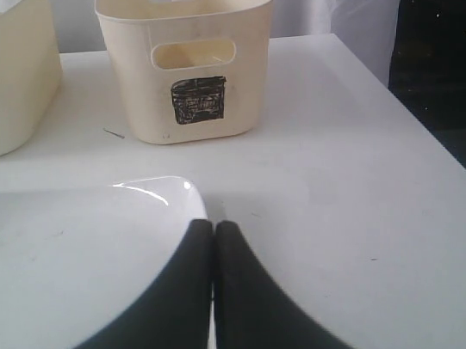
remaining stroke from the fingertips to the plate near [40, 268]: 17 cm
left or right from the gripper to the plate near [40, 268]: Left
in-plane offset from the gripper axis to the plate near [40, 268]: Left: 13 cm and down: 14 cm
